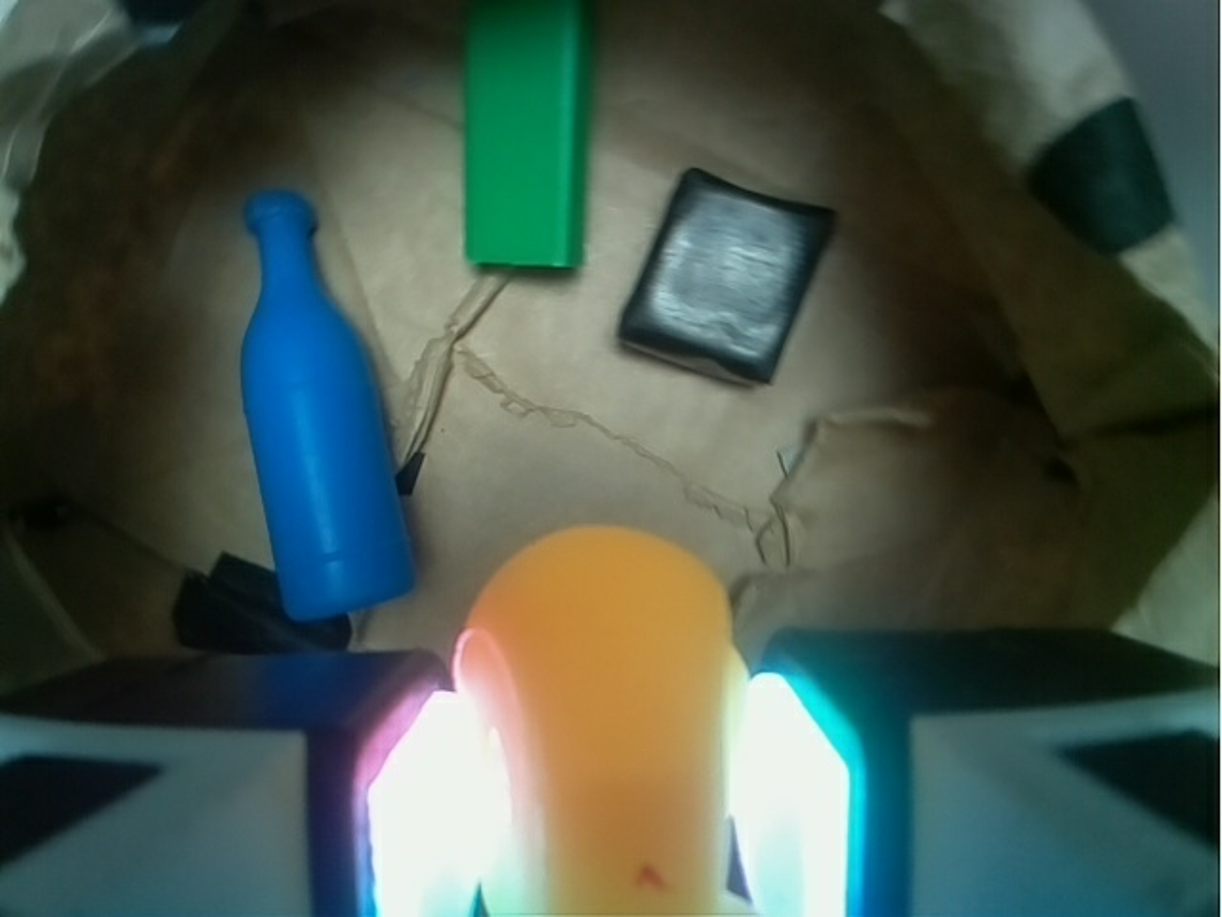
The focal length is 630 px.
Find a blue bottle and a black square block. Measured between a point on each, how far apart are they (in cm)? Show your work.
Blue bottle: pixel (316, 430), depth: about 15.1 cm
Black square block: pixel (728, 274), depth: about 15.4 cm
Difference across the image: about 10.7 cm
Depth difference = 15.4 - 15.1 = 0.3 cm
Total distance = sqrt(difference across the image^2 + depth difference^2) = sqrt(10.7^2 + 0.3^2) = 10.7 cm
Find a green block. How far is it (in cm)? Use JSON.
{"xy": [520, 123], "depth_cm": 14.8}
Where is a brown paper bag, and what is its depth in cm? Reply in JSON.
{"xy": [631, 430], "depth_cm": 18.3}
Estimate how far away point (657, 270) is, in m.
0.15
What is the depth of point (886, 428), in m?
0.18
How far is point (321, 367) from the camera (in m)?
0.15
